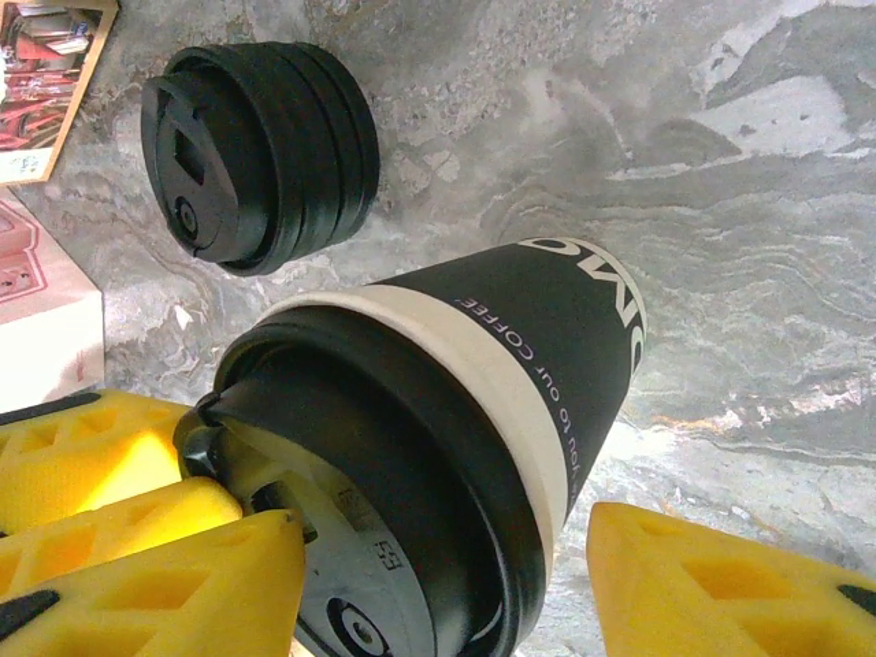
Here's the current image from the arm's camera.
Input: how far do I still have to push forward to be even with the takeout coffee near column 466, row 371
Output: 1.7 cm.
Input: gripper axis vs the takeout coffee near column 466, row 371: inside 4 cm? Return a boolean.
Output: True
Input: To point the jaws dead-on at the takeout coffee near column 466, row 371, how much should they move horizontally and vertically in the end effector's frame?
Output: Right 0.4 cm; up 2.2 cm.
